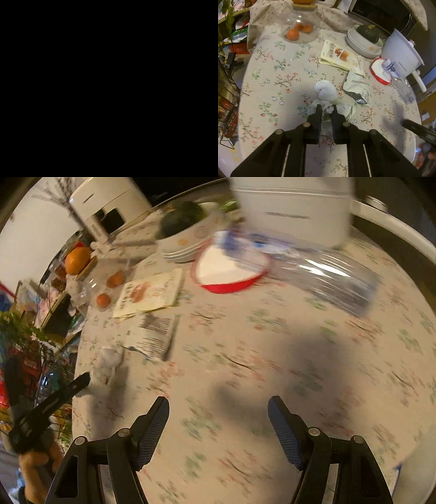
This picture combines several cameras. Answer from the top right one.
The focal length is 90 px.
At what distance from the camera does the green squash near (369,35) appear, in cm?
Its depth is about 26.4 cm.
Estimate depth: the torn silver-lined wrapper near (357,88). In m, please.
0.203 m from the camera.
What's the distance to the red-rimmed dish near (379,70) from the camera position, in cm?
It's 30.1 cm away.
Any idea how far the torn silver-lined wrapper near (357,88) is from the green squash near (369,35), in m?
Estimated: 0.224 m.
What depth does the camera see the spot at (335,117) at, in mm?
The camera is 95 mm from the spot at (335,117).
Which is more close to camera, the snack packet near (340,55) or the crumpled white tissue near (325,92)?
The crumpled white tissue, it seems.
